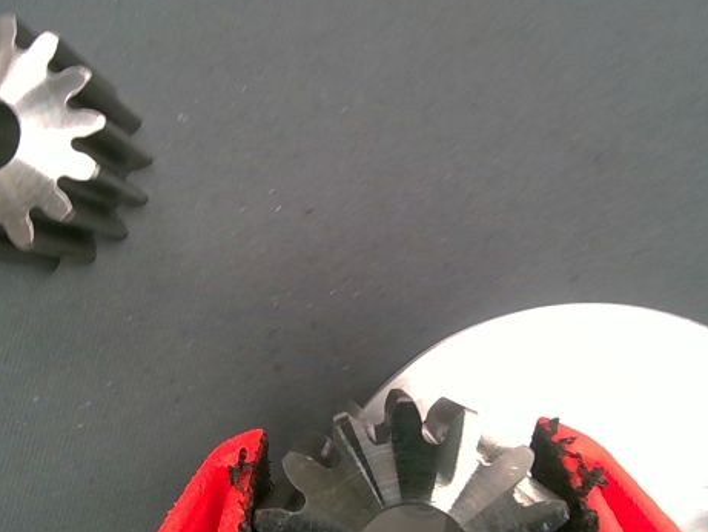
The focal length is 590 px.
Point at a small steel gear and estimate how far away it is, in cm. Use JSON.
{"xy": [9, 139], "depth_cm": 12.8}
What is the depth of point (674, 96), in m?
0.15
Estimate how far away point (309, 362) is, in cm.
14.6
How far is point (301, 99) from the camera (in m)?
0.15
